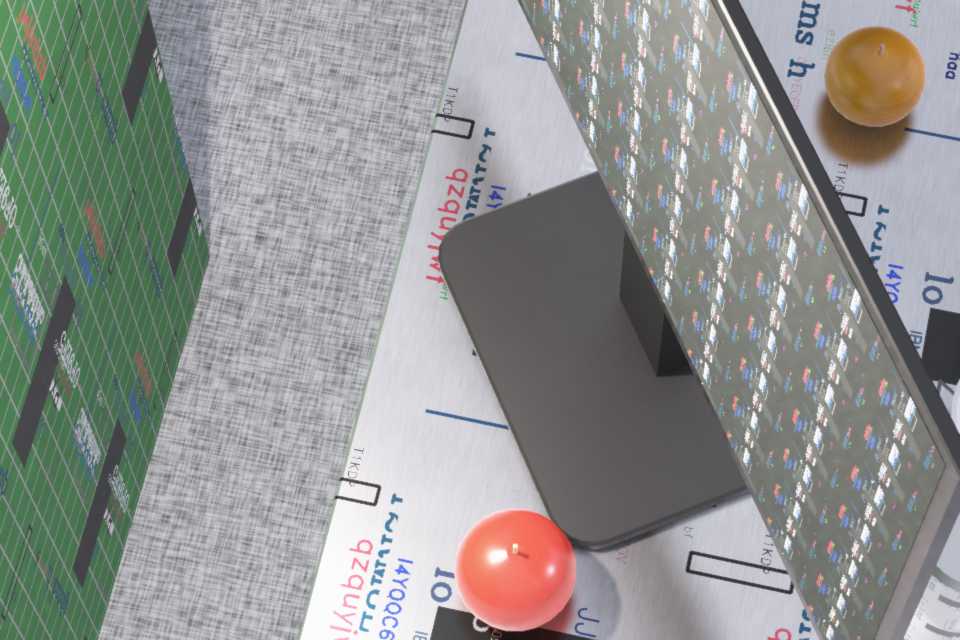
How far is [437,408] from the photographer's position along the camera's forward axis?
62.79 inches

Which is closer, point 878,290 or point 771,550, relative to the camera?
point 878,290

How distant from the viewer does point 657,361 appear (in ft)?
5.153

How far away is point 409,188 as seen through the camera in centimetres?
252.7

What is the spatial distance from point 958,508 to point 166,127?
1.247 m

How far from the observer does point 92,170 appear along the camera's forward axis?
79.45 inches

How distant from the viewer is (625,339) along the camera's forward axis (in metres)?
1.600

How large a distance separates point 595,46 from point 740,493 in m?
0.315

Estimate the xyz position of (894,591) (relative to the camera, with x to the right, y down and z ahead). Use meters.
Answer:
(0.182, 0.119, 1.202)

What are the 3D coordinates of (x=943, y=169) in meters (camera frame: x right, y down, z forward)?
(0.280, -0.091, 1.652)

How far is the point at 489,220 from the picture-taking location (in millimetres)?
1631

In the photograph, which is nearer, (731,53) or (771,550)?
(731,53)

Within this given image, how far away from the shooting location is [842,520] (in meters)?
1.244

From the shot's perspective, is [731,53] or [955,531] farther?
[955,531]

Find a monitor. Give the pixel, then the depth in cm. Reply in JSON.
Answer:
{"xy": [733, 306], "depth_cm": 129.7}

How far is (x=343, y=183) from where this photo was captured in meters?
2.530

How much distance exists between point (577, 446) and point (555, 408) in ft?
0.087

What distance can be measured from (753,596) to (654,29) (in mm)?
422
